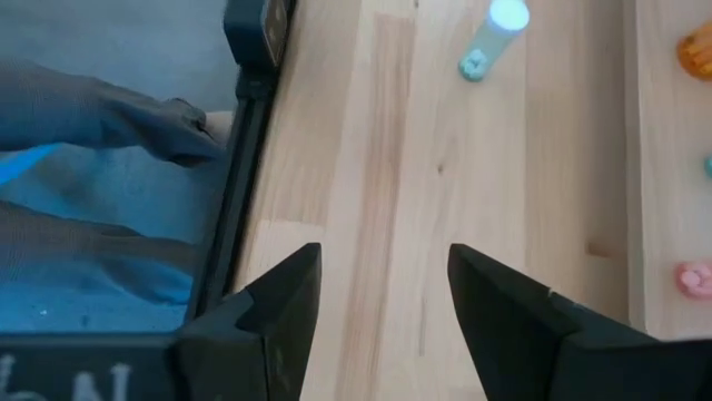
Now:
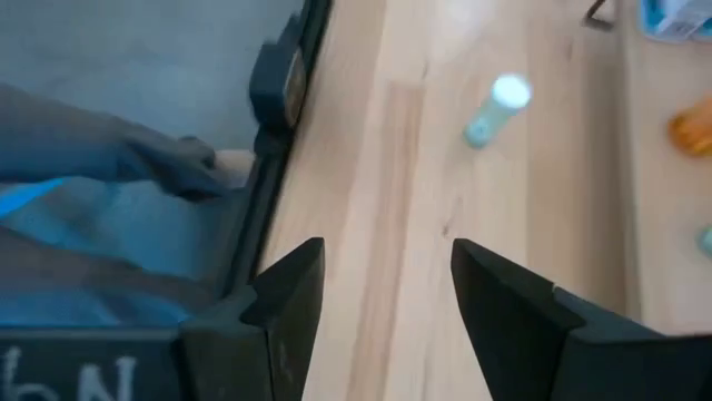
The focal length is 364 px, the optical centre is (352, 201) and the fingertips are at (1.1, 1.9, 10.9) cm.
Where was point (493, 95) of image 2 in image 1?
[489, 21]
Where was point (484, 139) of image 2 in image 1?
[480, 73]
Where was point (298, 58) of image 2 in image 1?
out of view
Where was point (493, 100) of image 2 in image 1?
[489, 27]
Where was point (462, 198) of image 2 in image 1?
[456, 138]
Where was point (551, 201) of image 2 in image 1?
[550, 135]
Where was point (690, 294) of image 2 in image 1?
[691, 221]
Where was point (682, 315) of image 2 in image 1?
[683, 243]
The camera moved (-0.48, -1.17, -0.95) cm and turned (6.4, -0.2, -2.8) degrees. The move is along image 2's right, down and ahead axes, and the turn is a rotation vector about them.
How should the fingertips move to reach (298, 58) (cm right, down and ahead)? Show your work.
Same point in image 1: out of view, so can't triangulate
Estimated depth ≈ 25.9 cm
Right of the camera = (x − centre x) × depth ÷ focal length = (298 − 352) × 25.9 ÷ 364 = -3.8 cm
Down from the camera = (y − centre y) × depth ÷ focal length = (58 − 201) × 25.9 ÷ 364 = -10.2 cm
Offset = (right, down, depth) − fingertips = (-3.8, -10.2, 25.9) − (1.1, 1.9, 10.9) = (-4.9, -12.1, 15.0) cm
Between the fingers? no
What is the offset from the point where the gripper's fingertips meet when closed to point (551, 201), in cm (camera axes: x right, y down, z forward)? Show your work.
Same point in image 1: (550, 135)
Lens distortion: small
Without the rotation = (550, 135) rotated by (-6.4, 0.2, 2.8) degrees = (551, 186)
Shift in y = 186 − 201 = -15 px
Pixels from centre = 186 − 201 = -15 px
Depth = (focal length × move down − pixels from centre × move ahead) ÷ shift = (364 × (-1.17) − (-15) × (-0.95)) ÷ (-15) = (-425.88 − 14.25) ÷ (-15) = -440.13 ÷ (-15) = 29.3 cm
Right of the camera ≈ 16.2 cm
Down from the camera ≈ -0.1 cm
Offset = (right, down, depth) − fingertips = (16.2, -0.1, 29.3) − (1.1, 1.9, 10.9) = (15.1, -2.0, 18.4) cm
Between the fingers? no
